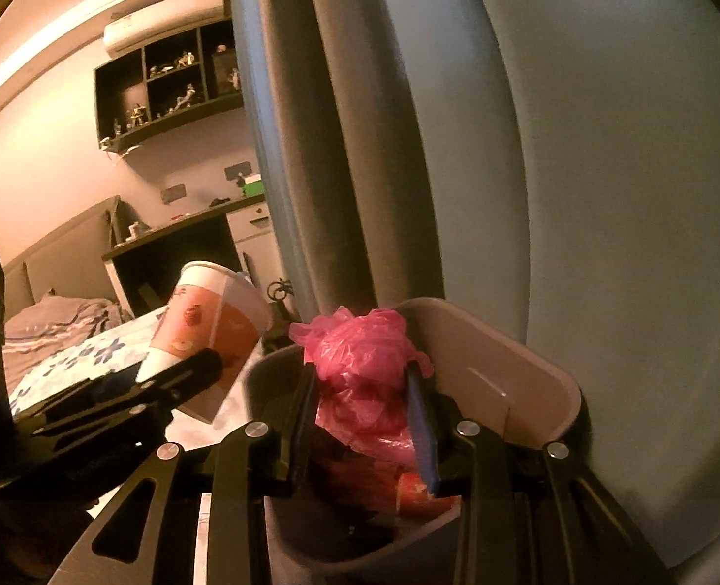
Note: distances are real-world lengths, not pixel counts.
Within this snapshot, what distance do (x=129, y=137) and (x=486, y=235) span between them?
6.499 ft

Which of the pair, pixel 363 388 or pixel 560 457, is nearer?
pixel 560 457

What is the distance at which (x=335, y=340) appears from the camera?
126 millimetres

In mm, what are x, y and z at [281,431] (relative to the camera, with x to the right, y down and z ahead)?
(-23, 40, 80)

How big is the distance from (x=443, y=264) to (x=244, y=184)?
1.80 meters

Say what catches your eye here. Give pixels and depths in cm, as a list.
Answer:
- trash bin [521, 371]: 23.7 cm
- pink plastic bag [364, 366]: 11.4 cm

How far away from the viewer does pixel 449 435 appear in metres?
0.08

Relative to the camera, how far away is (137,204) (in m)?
1.57

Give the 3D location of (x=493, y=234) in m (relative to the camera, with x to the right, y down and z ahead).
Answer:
(0.111, -0.049, 0.233)

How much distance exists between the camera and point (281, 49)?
267 mm

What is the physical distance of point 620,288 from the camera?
0.13 meters

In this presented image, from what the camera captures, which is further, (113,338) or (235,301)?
(113,338)

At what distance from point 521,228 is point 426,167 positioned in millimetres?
145

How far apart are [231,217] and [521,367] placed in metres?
1.43

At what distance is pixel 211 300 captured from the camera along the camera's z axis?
0.16 metres

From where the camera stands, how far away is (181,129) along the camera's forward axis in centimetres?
153.8

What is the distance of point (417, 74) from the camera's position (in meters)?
0.23

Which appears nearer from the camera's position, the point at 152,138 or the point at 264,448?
the point at 264,448
